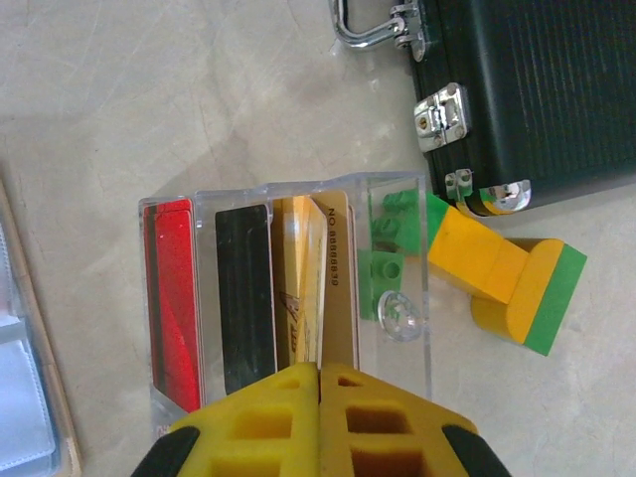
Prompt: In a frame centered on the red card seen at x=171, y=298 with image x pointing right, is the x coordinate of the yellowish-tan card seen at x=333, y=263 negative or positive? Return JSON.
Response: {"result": "positive"}

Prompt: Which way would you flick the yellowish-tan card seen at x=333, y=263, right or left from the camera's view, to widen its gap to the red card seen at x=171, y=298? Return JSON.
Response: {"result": "right"}

